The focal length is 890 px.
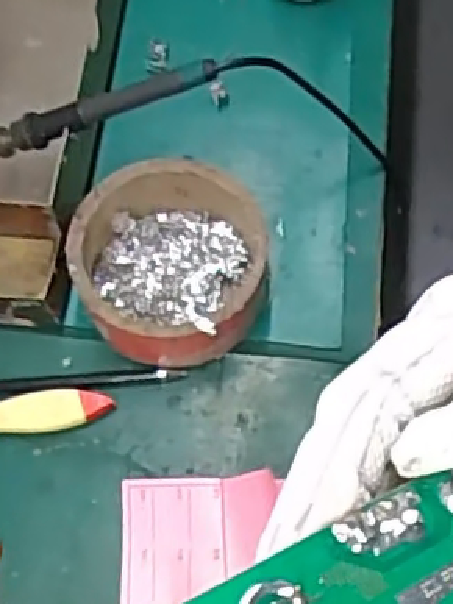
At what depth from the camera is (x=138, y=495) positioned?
1.798ft

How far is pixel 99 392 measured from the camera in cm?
58.3

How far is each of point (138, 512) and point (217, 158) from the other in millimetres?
262

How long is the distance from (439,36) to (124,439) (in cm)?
119.9

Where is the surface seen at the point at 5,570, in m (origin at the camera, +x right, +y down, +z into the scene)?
(-0.137, 0.166, 0.537)

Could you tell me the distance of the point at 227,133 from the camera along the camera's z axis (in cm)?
66.5

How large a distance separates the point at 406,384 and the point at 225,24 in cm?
55.8

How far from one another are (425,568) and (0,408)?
44.7 cm

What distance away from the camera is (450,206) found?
1559 millimetres

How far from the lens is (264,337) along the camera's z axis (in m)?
0.601

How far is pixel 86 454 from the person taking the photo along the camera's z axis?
57.2 centimetres

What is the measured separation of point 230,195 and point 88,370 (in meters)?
0.148

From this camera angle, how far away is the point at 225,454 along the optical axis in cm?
57.0

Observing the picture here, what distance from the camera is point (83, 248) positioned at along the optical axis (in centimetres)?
57.6

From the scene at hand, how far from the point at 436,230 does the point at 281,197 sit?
95.7 centimetres

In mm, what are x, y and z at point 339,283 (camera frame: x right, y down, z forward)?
(77, -11, 615)

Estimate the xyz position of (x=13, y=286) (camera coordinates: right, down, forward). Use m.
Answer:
(-0.136, -0.008, 0.584)

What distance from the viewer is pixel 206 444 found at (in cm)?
57.4
